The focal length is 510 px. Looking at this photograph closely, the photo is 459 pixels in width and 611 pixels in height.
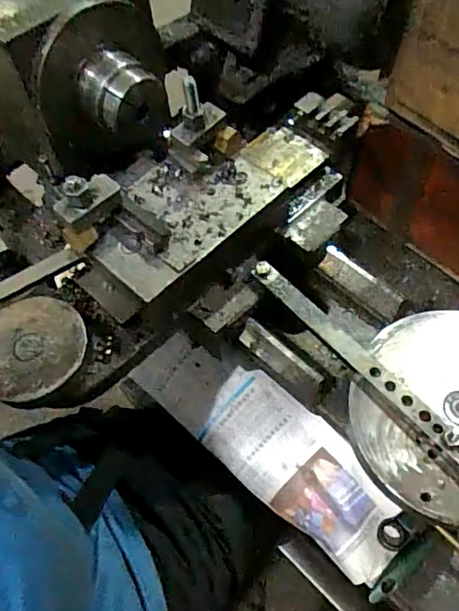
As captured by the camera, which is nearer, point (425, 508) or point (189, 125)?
point (425, 508)

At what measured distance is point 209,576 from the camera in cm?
50.0

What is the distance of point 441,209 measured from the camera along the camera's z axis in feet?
2.02

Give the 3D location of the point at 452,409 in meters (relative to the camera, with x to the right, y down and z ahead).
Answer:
(0.193, 0.090, 0.425)

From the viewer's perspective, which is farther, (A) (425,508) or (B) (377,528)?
(B) (377,528)

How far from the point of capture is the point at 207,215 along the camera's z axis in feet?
1.56

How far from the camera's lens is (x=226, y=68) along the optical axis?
29.80 inches

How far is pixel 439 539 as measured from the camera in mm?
495

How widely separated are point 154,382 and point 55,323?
0.604ft

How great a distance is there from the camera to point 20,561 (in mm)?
329

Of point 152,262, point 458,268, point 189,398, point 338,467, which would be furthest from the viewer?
point 458,268

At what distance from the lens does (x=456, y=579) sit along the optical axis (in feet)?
1.56

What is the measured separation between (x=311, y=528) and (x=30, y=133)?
50.7 cm

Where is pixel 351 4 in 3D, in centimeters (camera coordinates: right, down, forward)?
(15.0, -36.6, 65.1)

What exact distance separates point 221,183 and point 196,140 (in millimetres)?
44

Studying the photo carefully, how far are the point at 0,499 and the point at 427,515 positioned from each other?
0.32 metres

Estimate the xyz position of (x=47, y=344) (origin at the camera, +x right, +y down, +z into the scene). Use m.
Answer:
(-0.157, 0.035, 0.444)

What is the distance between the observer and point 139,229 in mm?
450

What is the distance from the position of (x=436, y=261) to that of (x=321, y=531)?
0.38 meters

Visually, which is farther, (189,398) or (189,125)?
(189,398)

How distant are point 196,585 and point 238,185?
0.41 m

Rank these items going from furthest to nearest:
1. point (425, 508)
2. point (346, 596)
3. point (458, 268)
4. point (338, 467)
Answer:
point (346, 596) > point (458, 268) > point (338, 467) > point (425, 508)

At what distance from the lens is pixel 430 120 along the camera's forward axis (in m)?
0.53
